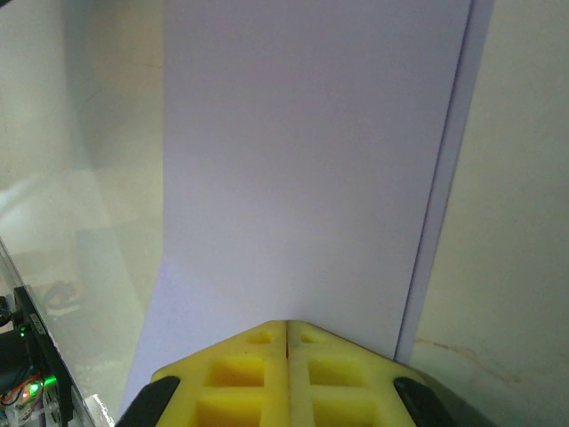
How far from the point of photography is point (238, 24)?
0.092 m

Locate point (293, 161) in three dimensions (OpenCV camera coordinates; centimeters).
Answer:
(0.3, -1.3, 8.6)

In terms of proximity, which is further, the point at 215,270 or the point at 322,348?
the point at 215,270

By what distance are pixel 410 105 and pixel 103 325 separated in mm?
229

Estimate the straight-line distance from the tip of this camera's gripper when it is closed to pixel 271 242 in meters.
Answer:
0.026

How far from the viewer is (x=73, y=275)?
256 millimetres

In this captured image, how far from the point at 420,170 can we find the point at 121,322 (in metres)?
0.189

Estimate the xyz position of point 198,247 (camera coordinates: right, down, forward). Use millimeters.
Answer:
(-30, 12, 123)

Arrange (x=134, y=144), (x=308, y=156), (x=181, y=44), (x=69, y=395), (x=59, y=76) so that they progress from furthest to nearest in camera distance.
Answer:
1. (x=69, y=395)
2. (x=59, y=76)
3. (x=134, y=144)
4. (x=181, y=44)
5. (x=308, y=156)

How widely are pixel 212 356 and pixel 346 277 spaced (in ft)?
0.110

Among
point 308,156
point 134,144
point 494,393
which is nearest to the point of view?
point 494,393

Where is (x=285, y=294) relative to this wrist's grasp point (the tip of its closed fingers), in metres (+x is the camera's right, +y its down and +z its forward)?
(-0.001, -0.012, 0.001)

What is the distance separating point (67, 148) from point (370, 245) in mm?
218

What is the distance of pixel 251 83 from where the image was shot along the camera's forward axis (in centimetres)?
9.2

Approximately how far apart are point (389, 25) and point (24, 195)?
1.326 ft

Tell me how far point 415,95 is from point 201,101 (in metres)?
0.069

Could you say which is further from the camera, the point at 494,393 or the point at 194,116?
the point at 194,116

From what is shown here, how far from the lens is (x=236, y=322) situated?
0.114 m

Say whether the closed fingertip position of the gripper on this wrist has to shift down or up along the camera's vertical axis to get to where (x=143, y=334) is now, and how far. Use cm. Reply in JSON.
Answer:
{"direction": "down", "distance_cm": 2.6}

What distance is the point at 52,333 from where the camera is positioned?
36.6 centimetres

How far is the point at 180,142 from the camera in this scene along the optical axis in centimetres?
12.1

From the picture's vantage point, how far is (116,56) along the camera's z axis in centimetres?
14.8

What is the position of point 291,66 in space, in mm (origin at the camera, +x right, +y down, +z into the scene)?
(2, -34, 81)

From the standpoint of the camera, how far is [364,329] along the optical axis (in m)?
0.078

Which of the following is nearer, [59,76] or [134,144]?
[134,144]

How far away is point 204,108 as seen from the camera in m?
0.109

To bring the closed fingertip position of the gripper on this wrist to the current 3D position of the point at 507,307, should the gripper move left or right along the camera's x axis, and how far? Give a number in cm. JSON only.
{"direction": "right", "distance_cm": 3.6}
